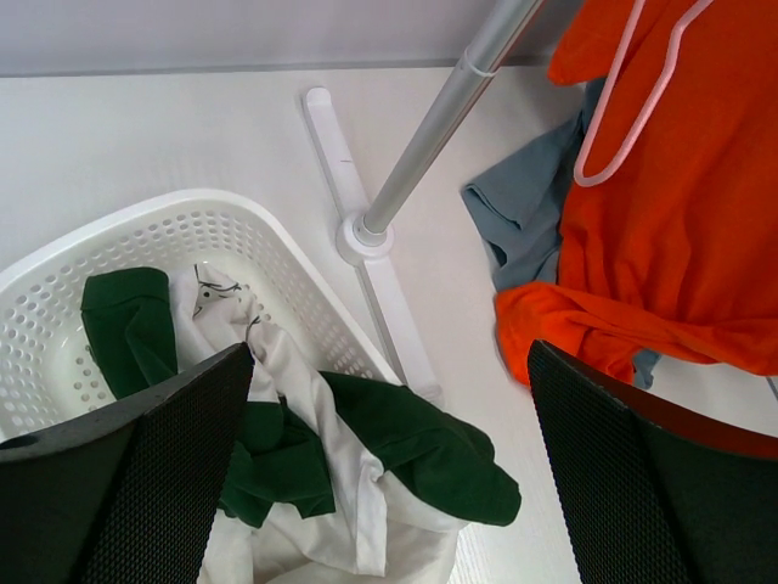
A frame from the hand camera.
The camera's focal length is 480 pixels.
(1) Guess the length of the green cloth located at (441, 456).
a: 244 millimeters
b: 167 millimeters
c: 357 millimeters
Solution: b
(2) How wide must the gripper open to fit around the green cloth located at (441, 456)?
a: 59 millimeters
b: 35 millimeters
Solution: a
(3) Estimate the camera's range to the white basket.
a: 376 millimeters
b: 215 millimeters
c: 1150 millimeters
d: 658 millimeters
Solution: a
